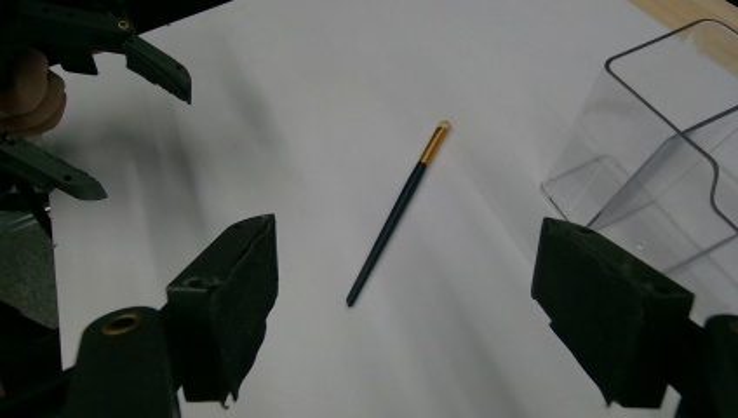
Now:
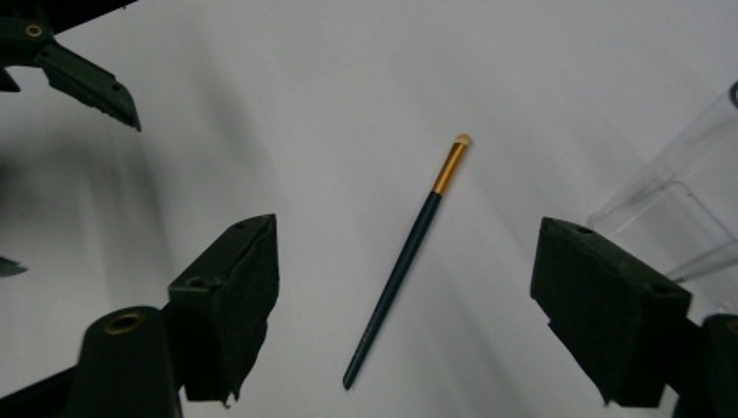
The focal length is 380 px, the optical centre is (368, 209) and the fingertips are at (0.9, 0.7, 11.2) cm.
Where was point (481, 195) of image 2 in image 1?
[458, 170]
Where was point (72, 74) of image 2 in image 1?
[148, 55]
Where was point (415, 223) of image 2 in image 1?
[401, 191]
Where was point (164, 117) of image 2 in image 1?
[199, 108]
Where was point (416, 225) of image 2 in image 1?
[404, 190]
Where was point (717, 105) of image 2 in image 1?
[603, 76]
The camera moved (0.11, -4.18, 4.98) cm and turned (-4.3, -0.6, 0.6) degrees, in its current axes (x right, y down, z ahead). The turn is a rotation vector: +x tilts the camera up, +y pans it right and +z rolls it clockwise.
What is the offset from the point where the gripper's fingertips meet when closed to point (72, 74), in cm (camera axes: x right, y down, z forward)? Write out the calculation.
In image 1: (148, 55)
Lens distortion: small
Corrected for the turn = (148, 55) rotated by (4.3, 0.6, -0.6) degrees = (144, 24)
Shift in x = 144 - 72 = 72 px
Pixels from centre = 144 - 368 = -224 px
Depth = (focal length * move right - pixels from centre * move ahead) / shift = (380 * 0.11 - (-224) * 4.98) / 72 = (41.8 - (-1115.52)) / 72 = 1157.32 / 72 = 16.1 cm
Right of the camera ≈ -12.7 cm
Down from the camera ≈ -5.8 cm
Offset = (right, down, depth) - fingertips = (-12.7, -5.8, 16.1) - (0.9, 0.7, 11.2) = (-13.6, -6.5, 4.9) cm
Between the fingers? no
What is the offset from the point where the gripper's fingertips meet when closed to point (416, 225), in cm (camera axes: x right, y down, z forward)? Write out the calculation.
In image 1: (404, 190)
Lens distortion: small
Corrected for the turn = (404, 190) rotated by (4.3, 0.6, -0.6) degrees = (408, 161)
Shift in y = 161 - 225 = -64 px
Pixels from centre = 161 - 209 = -48 px
Depth = (focal length * move down - pixels from centre * move ahead) / shift = (380 * (-4.18) - (-48) * 4.98) / (-64) = (-1588.4 - (-239.04)) / (-64) = -1349.36 / (-64) = 21.1 cm
Right of the camera = (x - centre x) * depth / focal length = (416 - 368) * 21.1 / 380 = 2.7 cm
Down from the camera = (y - centre y) * depth / focal length = (225 - 209) * 21.1 / 380 = 0.9 cm
Offset = (right, down, depth) - fingertips = (2.7, 0.9, 21.1) - (0.9, 0.7, 11.2) = (1.8, 0.2, 9.9) cm
Between the fingers? no
